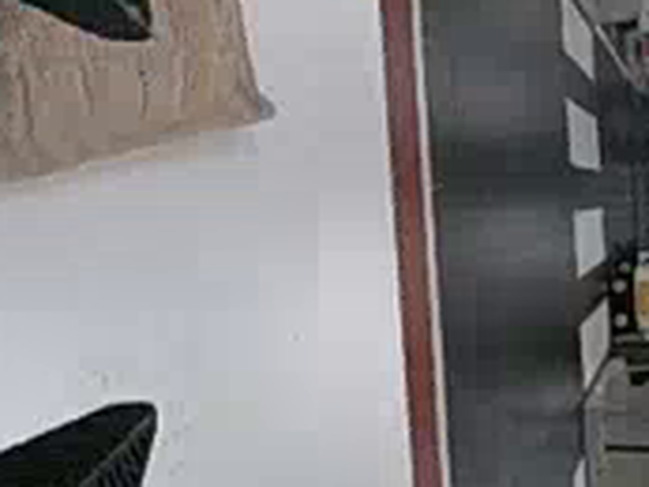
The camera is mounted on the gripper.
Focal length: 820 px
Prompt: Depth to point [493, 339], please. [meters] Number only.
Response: 4.016

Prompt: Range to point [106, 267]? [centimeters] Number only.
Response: 33.7

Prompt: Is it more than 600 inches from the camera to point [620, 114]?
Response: Nope.

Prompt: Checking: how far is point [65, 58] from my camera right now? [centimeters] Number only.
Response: 30.5

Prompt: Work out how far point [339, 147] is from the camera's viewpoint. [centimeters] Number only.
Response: 52.4

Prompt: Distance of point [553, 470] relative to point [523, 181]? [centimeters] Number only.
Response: 191.9

